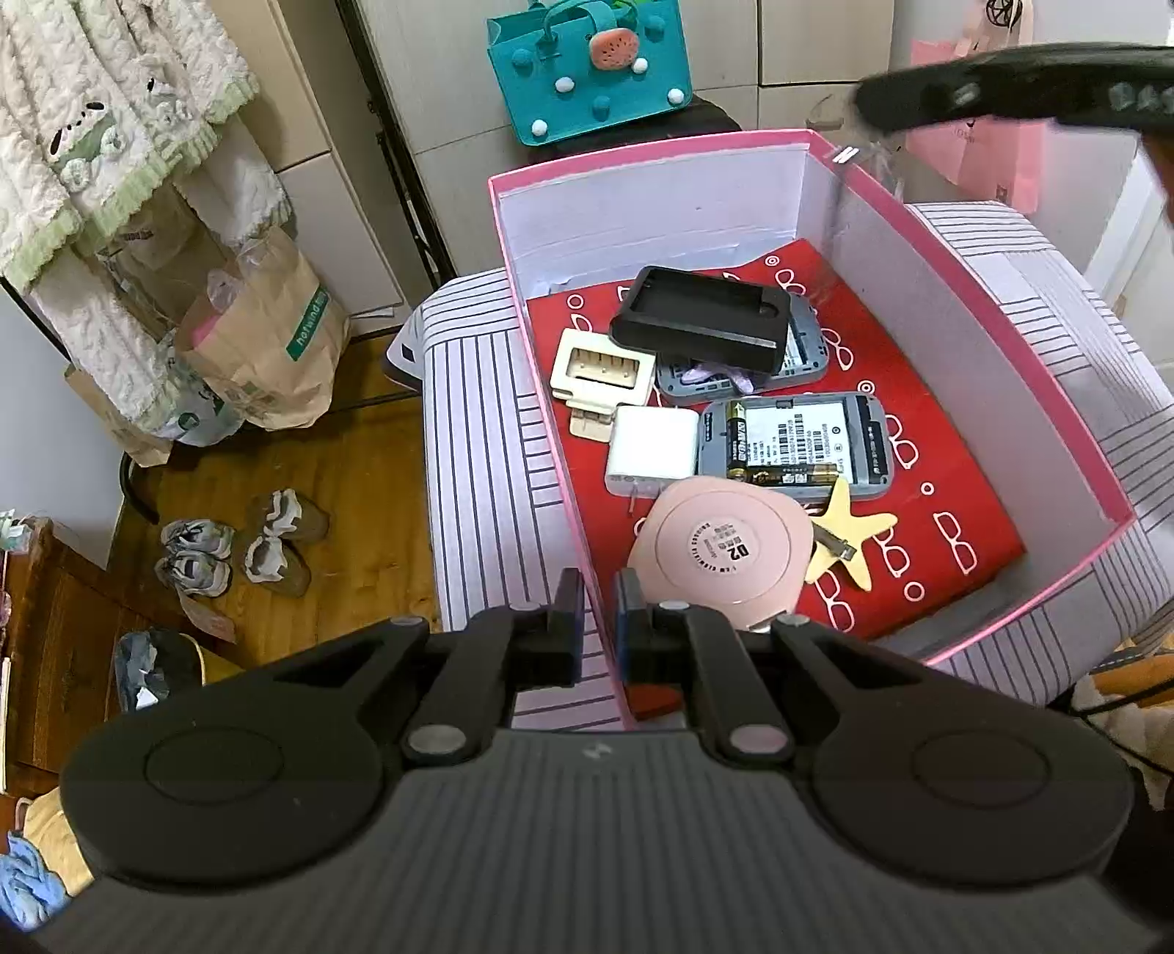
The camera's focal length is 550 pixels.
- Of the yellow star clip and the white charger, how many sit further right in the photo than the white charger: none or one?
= one
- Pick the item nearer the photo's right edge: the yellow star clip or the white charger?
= the yellow star clip
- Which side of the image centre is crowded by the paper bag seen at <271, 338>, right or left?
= left
